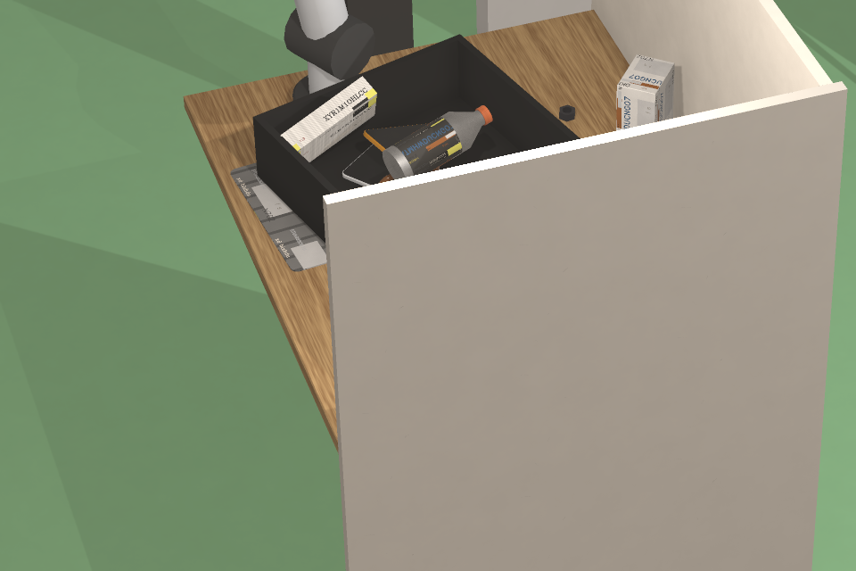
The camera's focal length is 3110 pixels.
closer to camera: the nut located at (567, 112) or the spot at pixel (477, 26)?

the nut located at (567, 112)

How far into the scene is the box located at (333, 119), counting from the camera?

16.4 feet

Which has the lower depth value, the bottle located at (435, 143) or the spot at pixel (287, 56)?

the bottle located at (435, 143)

